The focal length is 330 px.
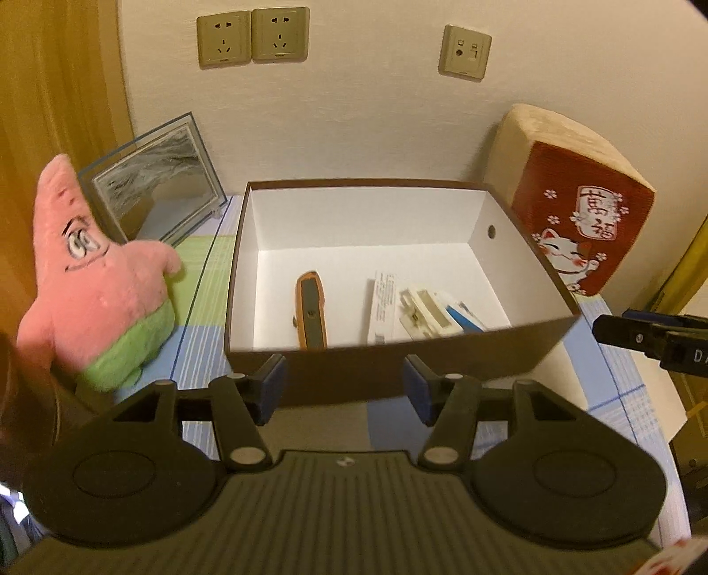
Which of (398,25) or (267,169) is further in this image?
(267,169)

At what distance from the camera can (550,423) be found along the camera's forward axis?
2.49 inches

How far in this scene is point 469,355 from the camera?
280mm

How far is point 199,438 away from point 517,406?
31.1 cm

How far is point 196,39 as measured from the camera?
361mm

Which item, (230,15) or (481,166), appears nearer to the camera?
(230,15)

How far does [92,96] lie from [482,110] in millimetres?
628

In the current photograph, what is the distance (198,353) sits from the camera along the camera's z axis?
0.351 m

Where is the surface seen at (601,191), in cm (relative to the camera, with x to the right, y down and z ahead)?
(34.8, -12.2, 33.6)

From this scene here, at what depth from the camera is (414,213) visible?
459 mm

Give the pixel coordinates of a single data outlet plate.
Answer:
(465,51)

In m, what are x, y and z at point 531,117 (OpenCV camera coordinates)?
(0.279, -0.247, 0.394)

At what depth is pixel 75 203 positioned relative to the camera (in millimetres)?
247

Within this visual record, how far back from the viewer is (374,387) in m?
0.302

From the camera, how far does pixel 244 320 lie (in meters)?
0.320

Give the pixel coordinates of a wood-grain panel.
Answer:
(53, 89)

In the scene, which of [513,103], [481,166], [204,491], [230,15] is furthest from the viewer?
[481,166]

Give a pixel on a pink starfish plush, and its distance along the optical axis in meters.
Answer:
(92, 283), 0.237 meters

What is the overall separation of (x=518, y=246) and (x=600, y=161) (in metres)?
0.170

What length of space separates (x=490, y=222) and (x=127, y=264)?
466 millimetres
